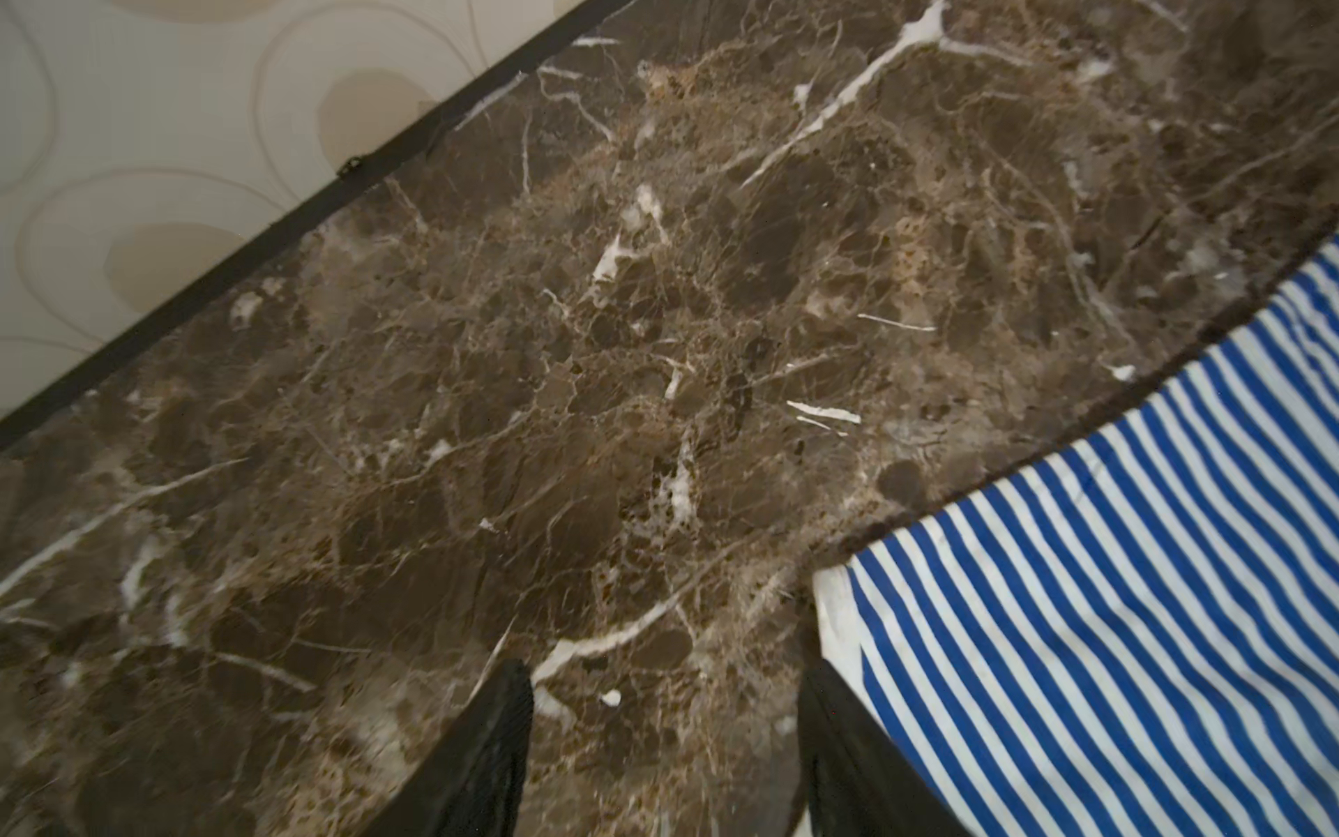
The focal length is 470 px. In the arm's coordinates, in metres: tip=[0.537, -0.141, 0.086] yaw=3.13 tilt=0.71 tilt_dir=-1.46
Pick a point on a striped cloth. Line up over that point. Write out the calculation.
Striped cloth: at (1081, 640)
Spot straight below the gripper: (684, 623)
Error right in the image: about 0.127 m
Error up in the image: about -0.003 m
Image right, in the arm's axes = (cos(yaw), sin(yaw)) = (cos(3.13), sin(3.13)) = (-1.000, 0.012)
Image up, in the arm's axes = (-sin(yaw), cos(yaw)) = (-0.012, -1.000)
Move = error right * image right + error up * image up = 0.127 * (-1.000, 0.012) + (-0.003) * (-0.012, -1.000) = (-0.127, 0.005) m
Goal = tip + move = (0.537, -0.141) + (-0.127, 0.005) = (0.410, -0.136) m
Length of the move = sqrt((-0.127)^2 + 0.005^2) = 0.127 m
Already lined up (within 0.02 m)? 0.127 >= 0.02, so no
